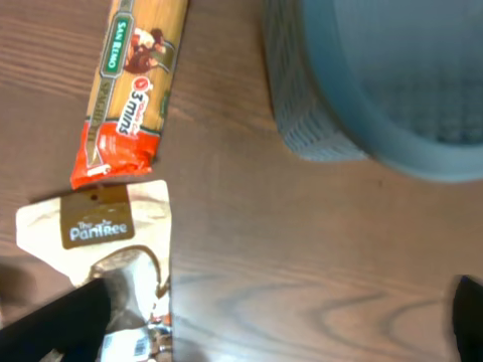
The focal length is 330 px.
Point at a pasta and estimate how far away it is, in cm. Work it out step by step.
Pixel: (130, 91)
Edge pixels: (93, 86), (167, 102)
Span in the image = √((167 - 93)² + (102 - 86)²) = 76 px
True span ≈ 8.1 cm
Distance = focal length × true span / span in the image = 330 × 8.1 / 76 = 35.2 cm
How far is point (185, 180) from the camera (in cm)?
39.9
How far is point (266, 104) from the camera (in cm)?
42.4
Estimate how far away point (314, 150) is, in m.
0.32
